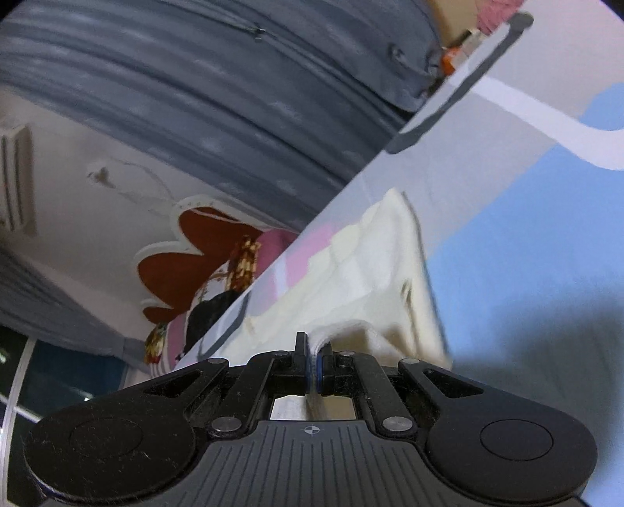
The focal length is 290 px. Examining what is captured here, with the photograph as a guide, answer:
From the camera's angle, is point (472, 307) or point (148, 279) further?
point (148, 279)

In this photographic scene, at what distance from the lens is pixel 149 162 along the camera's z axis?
4.005 ft

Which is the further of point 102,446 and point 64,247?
point 64,247

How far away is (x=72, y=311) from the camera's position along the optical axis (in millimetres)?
1706

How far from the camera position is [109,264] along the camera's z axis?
1.71 metres

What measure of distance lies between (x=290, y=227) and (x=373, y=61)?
2.910 ft

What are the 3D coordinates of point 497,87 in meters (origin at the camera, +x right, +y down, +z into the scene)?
(0.175, -0.170, 0.188)

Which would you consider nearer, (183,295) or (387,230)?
(387,230)

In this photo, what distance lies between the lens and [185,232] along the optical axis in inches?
58.27

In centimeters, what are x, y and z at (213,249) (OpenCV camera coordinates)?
(-55.7, -11.2, 156.7)

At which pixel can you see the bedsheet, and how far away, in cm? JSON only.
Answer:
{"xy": [527, 234], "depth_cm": 14.3}

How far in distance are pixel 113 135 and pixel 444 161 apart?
136.0 centimetres

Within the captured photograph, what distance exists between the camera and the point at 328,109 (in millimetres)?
1045

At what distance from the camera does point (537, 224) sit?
0.14 metres

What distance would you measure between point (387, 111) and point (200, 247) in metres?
1.20

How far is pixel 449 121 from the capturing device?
23.7 cm

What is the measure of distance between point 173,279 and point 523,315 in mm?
1914

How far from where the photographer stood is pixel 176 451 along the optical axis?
0.04 meters
